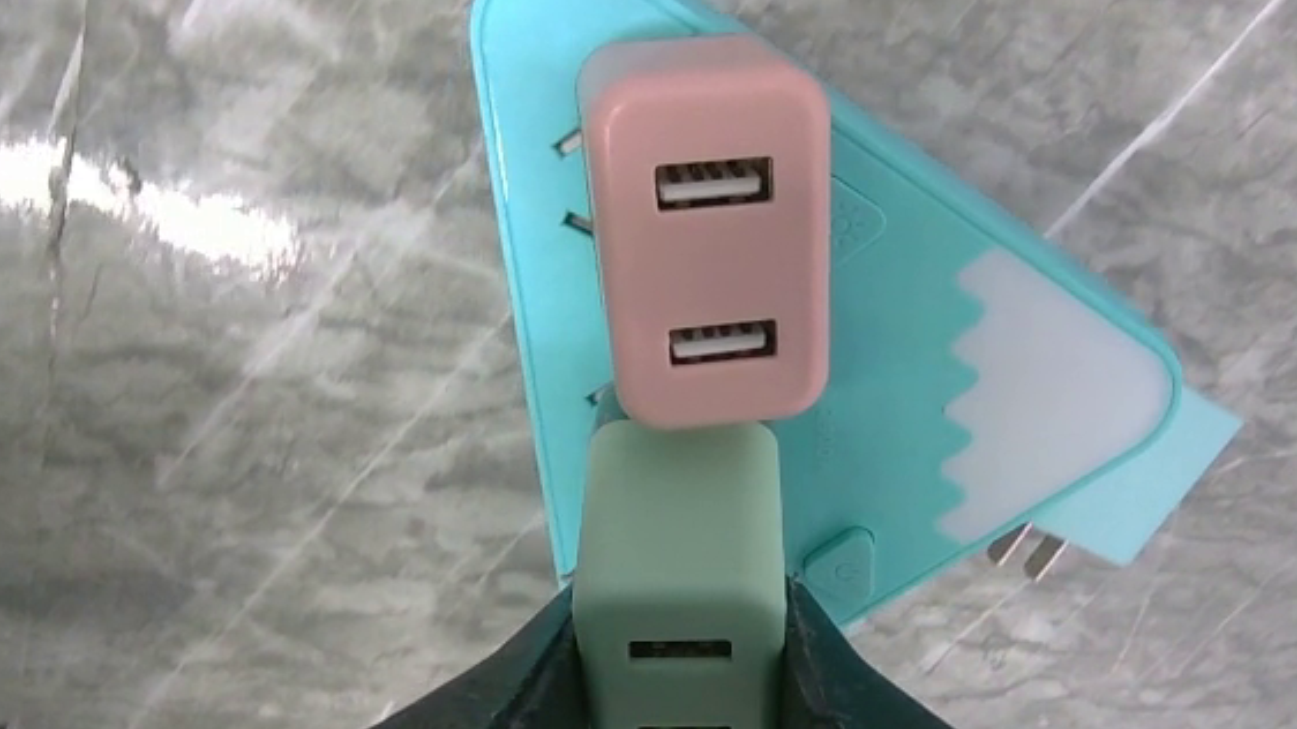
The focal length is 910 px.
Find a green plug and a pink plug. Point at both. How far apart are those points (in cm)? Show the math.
Green plug: at (679, 598), depth ≈ 10.7 cm
Pink plug: at (702, 252), depth ≈ 9.8 cm
Difference across the image ≈ 3.9 cm
Depth difference = 10.7 - 9.8 = 0.9 cm
Straight-line distance = sqrt(difference across the image^2 + depth difference^2) = sqrt(3.9^2 + 0.9^2) = 4.0 cm
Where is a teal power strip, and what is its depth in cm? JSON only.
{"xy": [901, 324], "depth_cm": 14.6}
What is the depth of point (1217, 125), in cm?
19.2
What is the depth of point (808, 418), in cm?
15.3
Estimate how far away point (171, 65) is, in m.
0.147
